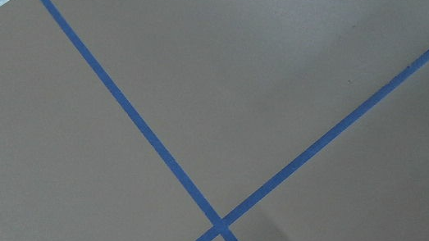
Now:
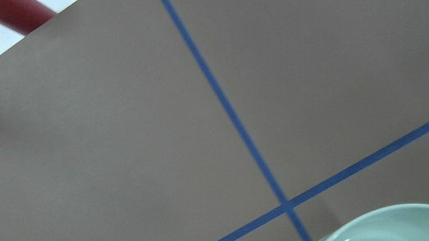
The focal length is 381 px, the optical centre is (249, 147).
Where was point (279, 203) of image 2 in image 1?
[211, 224]
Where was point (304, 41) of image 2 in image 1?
[219, 48]
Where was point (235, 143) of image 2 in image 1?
[151, 163]
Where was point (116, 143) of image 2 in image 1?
[0, 184]
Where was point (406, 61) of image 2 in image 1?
[325, 56]
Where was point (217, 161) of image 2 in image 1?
[131, 186]
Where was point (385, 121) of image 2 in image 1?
[315, 116]
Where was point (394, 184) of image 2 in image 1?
[337, 181]
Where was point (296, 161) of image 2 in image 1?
[225, 171]
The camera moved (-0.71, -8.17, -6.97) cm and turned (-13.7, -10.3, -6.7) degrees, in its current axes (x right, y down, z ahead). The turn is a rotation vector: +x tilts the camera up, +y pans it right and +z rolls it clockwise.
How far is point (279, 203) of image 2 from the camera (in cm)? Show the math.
Same point in image 1: (211, 224)
Lens distortion: small
Corrected for the turn = (211, 224) rotated by (13.7, 10.3, 6.7) degrees = (277, 131)
Parallax in y = 131 - 203 = -72 px
Pixels from centre = 131 - 147 = -16 px
Depth = (focal length * move down - pixels from centre * move ahead) / parallax = (381 * (-8.17) - (-16) * (-6.97)) / (-72) = (-3112.77 - 111.52) / (-72) = -3224.29 / (-72) = 44.8 cm
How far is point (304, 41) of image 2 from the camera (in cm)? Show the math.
Same point in image 1: (219, 48)
Lens distortion: small
Corrected for the turn = (219, 48) rotated by (13.7, 10.3, 6.7) degrees = (307, -58)
Parallax in y = -58 - 41 = -99 px
Pixels from centre = -58 - 147 = -205 px
Depth = (focal length * move down - pixels from centre * move ahead) / parallax = (381 * (-8.17) - (-205) * (-6.97)) / (-99) = (-3112.77 - 1428.85) / (-99) = -4541.62 / (-99) = 45.9 cm
